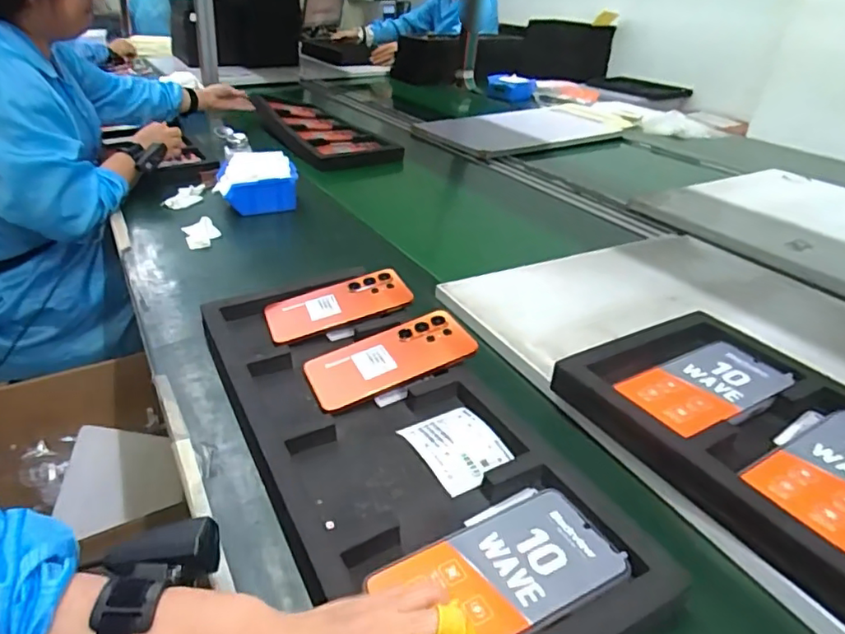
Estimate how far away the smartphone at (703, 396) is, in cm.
52.3
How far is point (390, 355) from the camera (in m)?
0.577
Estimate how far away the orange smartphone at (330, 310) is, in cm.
67.1
